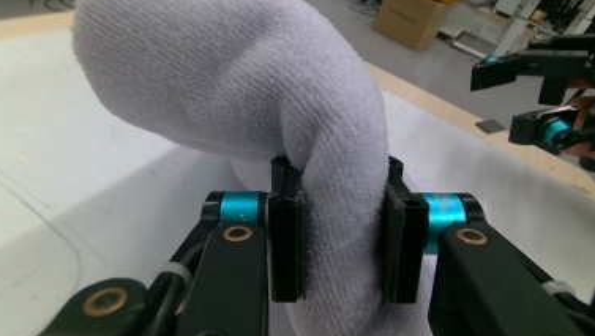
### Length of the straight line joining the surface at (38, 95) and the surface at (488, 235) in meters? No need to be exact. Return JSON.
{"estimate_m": 0.28}

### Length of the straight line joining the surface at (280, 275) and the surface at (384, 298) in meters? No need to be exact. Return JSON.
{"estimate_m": 0.03}

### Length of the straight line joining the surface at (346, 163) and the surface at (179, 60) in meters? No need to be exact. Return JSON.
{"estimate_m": 0.05}

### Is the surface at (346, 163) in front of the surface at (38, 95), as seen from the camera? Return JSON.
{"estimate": true}

